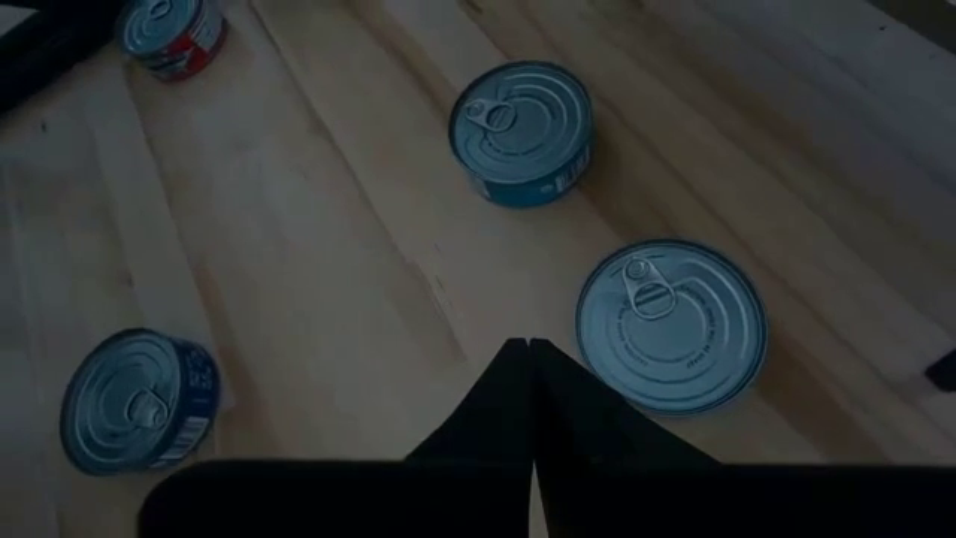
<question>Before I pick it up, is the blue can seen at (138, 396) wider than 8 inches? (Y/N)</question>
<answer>N</answer>
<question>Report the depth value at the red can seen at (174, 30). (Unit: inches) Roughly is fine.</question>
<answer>16 inches</answer>
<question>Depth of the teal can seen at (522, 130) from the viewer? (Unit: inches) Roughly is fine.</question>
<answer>11 inches</answer>
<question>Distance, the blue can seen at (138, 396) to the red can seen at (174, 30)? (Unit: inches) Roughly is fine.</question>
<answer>12 inches</answer>
